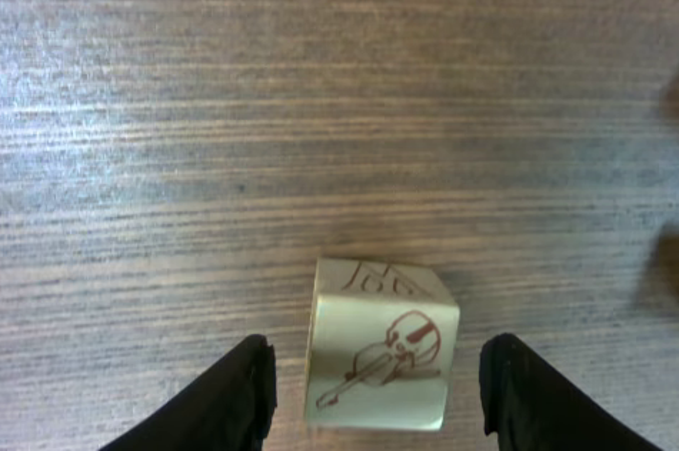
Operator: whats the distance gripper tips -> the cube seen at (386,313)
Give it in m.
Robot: 0.011 m in a straight line.
